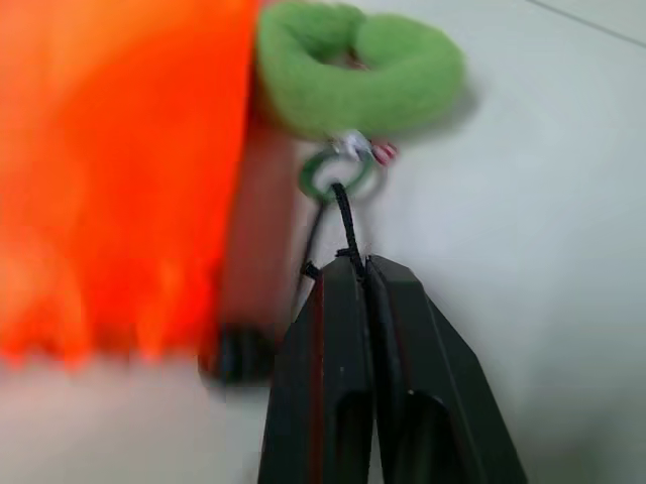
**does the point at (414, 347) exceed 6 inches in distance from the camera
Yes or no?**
No.

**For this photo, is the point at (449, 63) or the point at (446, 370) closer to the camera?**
The point at (446, 370).

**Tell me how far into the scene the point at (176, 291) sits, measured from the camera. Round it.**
Approximately 3 inches.

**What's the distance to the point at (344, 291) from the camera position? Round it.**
Approximately 3 inches.

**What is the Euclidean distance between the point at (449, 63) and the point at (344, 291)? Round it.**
Approximately 3 inches.

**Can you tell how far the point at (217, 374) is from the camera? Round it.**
Approximately 3 inches.

